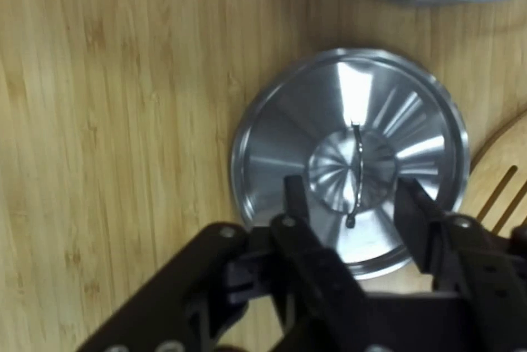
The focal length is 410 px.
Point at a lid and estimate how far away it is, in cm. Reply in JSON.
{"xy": [274, 134], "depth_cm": 20.5}
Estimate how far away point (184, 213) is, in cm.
21.6
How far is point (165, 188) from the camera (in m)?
0.213
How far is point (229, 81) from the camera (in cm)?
20.3
